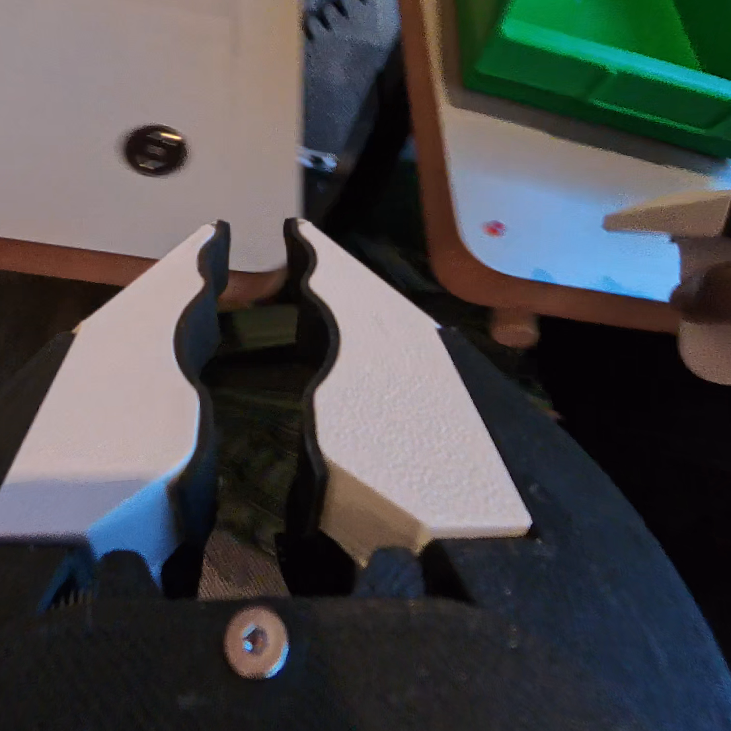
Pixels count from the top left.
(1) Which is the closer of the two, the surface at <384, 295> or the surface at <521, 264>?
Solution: surface at <384, 295>
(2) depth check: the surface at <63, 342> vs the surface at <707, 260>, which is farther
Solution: surface at <707, 260>
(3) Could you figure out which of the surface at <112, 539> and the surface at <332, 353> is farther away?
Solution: surface at <332, 353>
